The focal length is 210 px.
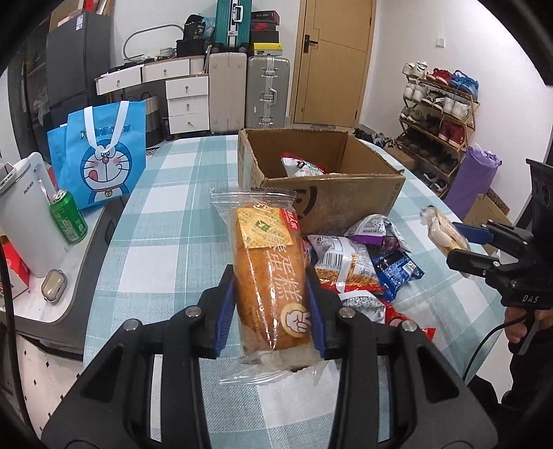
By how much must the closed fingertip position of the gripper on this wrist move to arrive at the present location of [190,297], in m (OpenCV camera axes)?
(-0.105, 0.074, 0.124)

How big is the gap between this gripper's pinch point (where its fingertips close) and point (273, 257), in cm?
1.7

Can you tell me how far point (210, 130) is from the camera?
2.064m

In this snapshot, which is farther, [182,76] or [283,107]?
[283,107]

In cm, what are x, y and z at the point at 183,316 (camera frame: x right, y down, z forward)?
(-3.4, 3.9, 7.1)

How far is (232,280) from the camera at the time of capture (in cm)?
10.6

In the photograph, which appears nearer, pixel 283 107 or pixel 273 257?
pixel 273 257

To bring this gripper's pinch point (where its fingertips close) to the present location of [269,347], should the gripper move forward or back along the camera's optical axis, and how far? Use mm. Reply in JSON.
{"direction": "back", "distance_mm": 39}

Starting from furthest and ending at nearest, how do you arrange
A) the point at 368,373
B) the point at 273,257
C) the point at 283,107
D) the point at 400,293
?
the point at 283,107
the point at 400,293
the point at 273,257
the point at 368,373

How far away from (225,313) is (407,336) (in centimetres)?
7.3

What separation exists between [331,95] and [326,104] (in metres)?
0.159

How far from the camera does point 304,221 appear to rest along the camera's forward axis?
30.8 cm

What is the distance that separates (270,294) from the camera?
0.103 meters

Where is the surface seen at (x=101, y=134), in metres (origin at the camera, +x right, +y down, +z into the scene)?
(-0.488, -0.237, 0.438)

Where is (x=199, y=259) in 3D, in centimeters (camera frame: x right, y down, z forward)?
(-10.7, 6.5, 30.6)

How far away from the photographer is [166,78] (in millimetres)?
1543

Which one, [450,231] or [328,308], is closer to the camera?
[328,308]

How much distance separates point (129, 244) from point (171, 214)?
0.102 meters

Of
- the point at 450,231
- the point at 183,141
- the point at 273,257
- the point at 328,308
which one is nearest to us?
the point at 328,308

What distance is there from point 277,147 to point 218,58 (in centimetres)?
180.3

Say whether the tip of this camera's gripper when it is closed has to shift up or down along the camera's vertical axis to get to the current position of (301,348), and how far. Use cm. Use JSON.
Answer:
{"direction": "down", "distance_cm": 3.3}

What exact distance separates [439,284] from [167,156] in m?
0.746

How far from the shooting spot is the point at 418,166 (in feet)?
5.612

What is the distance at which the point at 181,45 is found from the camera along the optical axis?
141.9cm

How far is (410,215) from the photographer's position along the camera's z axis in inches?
16.94

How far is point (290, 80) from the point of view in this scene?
7.477 feet

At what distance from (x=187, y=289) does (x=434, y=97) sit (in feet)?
7.408
